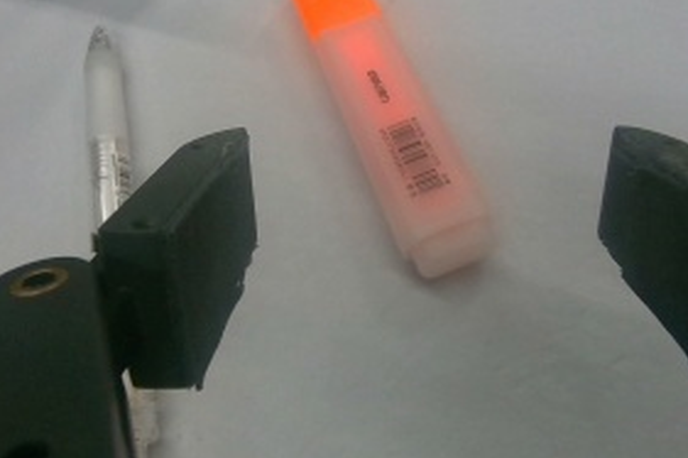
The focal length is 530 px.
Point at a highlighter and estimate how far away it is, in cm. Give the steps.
Pixel: (385, 111)
Opposite edges: (346, 125), (425, 91)
Apparent span = √((425 − 346)² + (125 − 91)²) = 86 px
True span ≈ 2.4 cm
Distance = focal length × true span / apparent span = 530 × 2.4 / 86 = 14.8 cm
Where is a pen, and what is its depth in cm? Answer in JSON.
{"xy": [111, 138], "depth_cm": 16.2}
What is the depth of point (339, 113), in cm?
16.7
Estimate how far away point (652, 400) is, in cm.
12.0
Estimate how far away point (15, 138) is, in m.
0.172
